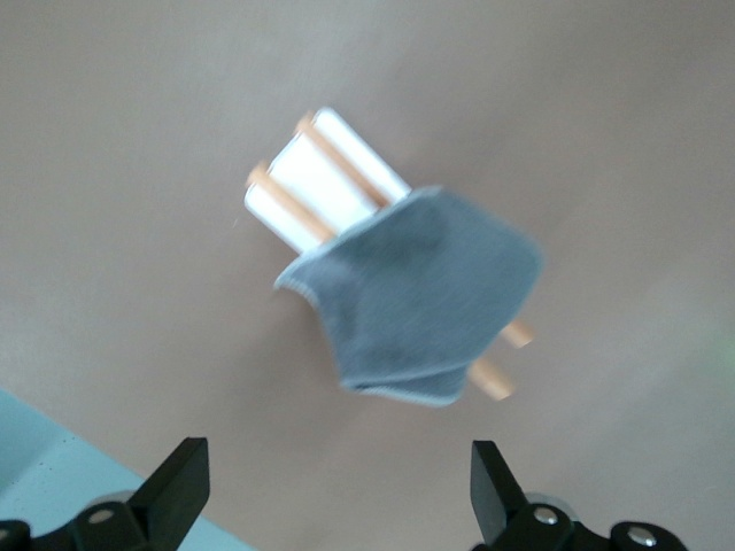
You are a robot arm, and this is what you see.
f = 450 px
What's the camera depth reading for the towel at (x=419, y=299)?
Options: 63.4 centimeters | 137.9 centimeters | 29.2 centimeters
29.2 centimeters
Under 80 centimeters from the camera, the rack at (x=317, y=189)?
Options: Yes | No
Yes
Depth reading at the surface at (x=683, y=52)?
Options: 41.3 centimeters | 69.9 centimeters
41.3 centimeters
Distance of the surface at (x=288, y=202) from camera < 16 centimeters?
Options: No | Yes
No
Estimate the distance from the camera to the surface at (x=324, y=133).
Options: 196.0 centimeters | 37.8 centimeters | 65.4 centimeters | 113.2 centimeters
37.8 centimeters
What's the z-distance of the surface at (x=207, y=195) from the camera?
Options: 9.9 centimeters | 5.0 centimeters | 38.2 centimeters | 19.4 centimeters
38.2 centimeters
